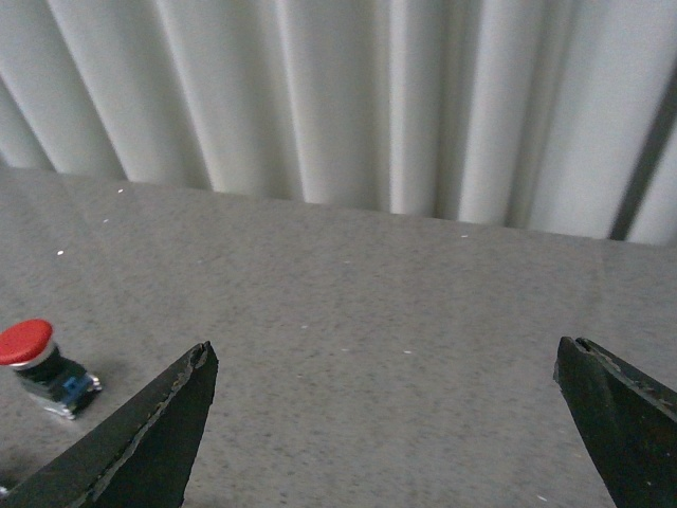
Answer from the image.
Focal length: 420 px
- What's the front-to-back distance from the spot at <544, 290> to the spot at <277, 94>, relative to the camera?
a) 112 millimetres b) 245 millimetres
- a
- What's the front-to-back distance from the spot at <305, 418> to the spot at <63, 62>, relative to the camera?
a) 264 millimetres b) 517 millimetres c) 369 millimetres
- a
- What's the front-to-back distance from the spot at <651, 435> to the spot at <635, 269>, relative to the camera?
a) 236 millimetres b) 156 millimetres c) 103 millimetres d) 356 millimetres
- d
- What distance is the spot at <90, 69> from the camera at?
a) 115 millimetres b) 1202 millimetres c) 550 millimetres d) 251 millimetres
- c
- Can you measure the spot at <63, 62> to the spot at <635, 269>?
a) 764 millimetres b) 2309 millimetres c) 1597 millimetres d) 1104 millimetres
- a
